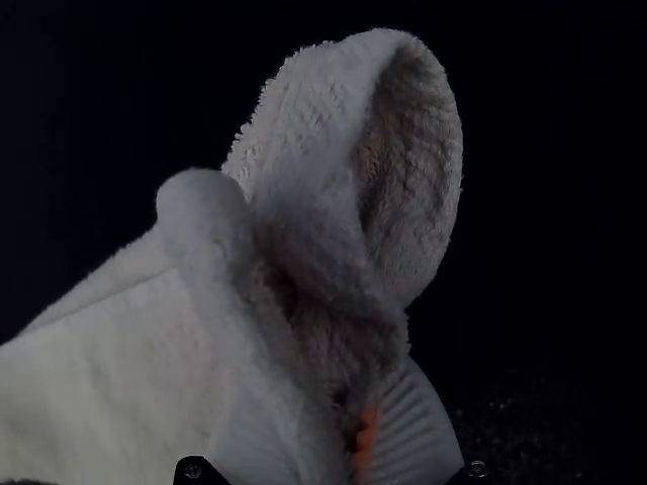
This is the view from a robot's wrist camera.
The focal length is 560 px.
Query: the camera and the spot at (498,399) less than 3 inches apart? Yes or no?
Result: No.
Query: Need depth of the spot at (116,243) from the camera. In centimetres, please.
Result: Roughly 22.8 centimetres.
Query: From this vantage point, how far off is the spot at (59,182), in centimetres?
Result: Roughly 25.2 centimetres.
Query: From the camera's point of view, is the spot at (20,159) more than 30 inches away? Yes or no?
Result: No.
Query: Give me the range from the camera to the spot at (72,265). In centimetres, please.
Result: Roughly 25.1 centimetres.
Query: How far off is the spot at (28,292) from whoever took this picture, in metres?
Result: Roughly 0.281 metres.
